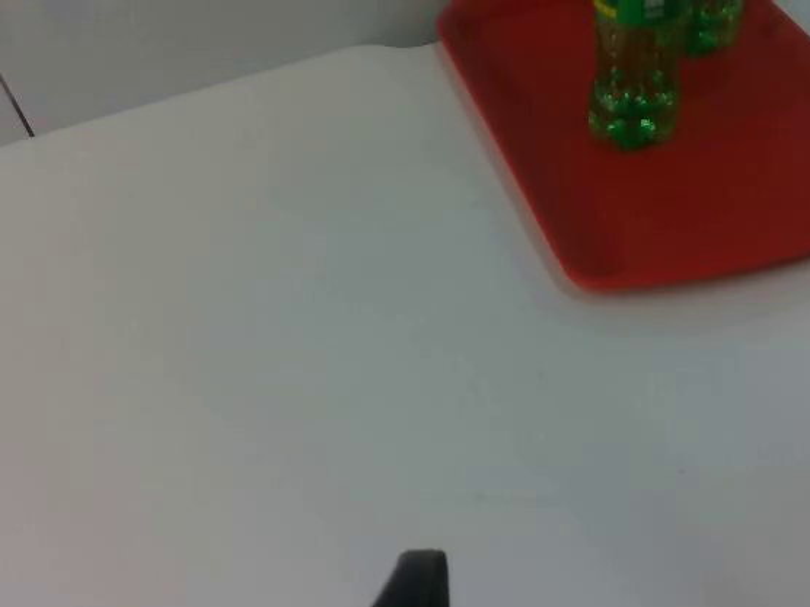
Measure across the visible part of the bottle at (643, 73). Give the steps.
True size: about 5.4 cm
Edge pixels: (597, 71), (678, 76)
Size in the image = sqrt((678 - 597)^2 + (76 - 71)^2) = 81 px
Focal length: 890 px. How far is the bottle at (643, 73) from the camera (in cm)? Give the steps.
Depth = focal length * true size / size in the image = 890 * 5.4 / 81 = 59.3 cm
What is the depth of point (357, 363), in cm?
52.2
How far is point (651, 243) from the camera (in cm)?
56.5
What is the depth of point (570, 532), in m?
0.44
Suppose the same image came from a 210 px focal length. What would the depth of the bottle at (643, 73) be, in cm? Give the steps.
Depth = focal length * true size / size in the image = 210 * 5.4 / 81 = 14.0 cm
